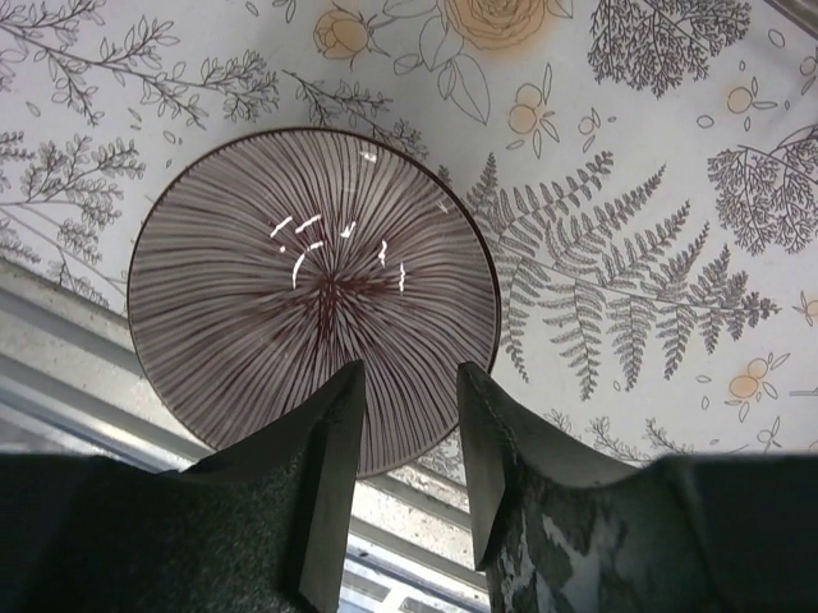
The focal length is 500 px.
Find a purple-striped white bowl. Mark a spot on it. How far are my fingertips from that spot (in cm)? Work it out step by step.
Where the fingertips would meet: at (411, 375), depth ≈ 14.9 cm
Purple-striped white bowl: at (304, 252), depth ≈ 18.4 cm
Ahead = object depth - fingertip depth = 18.4 - 14.9 = 3.5 cm
Right of the fingertips ≈ -3.9 cm
Down from the fingertips ≈ -4.1 cm
Distance = √(ahead² + right² + down²) = √(3.5² + (-3.9)² + (-4.1)²) = 6.7 cm
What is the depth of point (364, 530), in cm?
24.5
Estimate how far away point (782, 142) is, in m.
0.19
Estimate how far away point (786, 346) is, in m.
0.22
